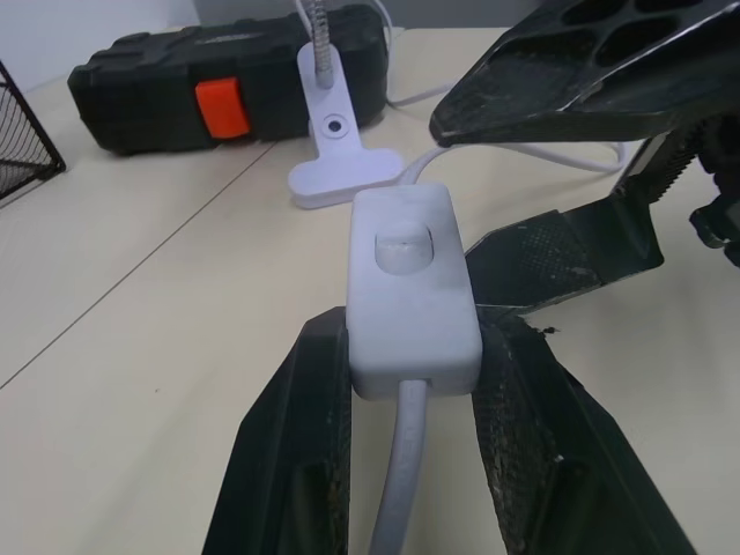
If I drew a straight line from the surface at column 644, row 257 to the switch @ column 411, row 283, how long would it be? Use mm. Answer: 113 millimetres
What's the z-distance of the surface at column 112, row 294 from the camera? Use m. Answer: 0.251 metres
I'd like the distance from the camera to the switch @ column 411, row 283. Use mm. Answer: 88 millimetres
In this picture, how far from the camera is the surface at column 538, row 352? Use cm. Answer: 7.2 centimetres
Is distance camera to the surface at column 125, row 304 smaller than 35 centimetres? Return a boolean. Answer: True
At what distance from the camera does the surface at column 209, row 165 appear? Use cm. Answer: 35.6 centimetres
